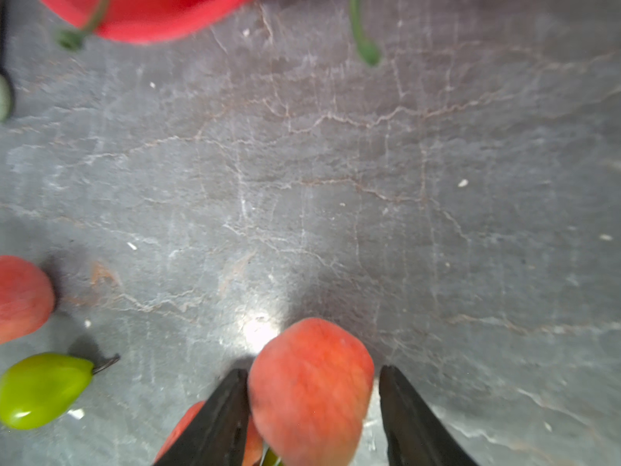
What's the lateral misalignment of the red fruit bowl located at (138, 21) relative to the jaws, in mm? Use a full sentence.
I need to move sideways to line up with the red fruit bowl located at (138, 21), and the move is 39 mm left.
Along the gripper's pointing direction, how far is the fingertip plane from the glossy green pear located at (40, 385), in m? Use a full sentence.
Along the gripper's pointing direction, the glossy green pear located at (40, 385) lies ahead of the fingertips by 0.019 m.
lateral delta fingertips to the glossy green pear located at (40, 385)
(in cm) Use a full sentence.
Seen from the wrist camera, the glossy green pear located at (40, 385) is offset from the fingertips by 12.8 cm left.
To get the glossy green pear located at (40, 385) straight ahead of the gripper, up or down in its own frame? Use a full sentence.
For pointing at the glossy green pear located at (40, 385), the required vertical shift in gripper coordinates is down.
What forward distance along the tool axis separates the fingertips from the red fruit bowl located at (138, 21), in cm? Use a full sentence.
Along where the gripper points, the separation between its tips and the red fruit bowl located at (138, 21) is 1.3 cm.
